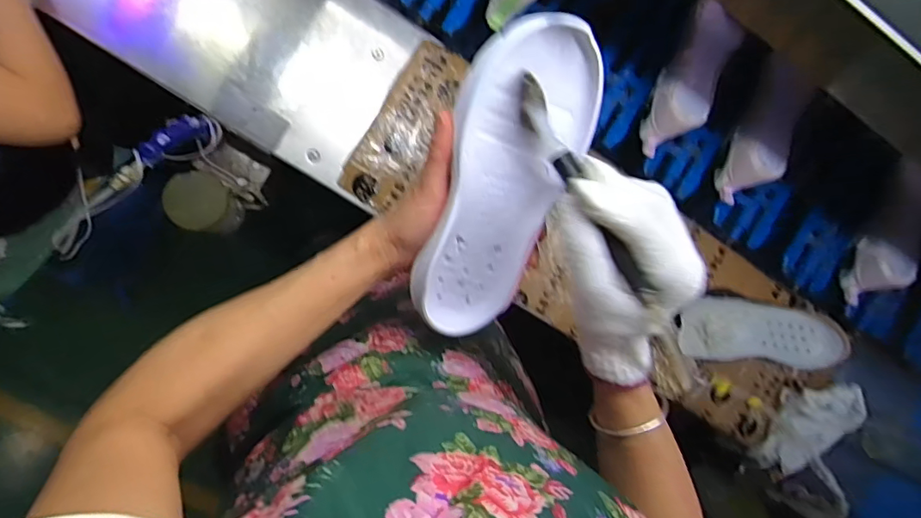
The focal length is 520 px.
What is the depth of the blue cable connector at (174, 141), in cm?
56.4
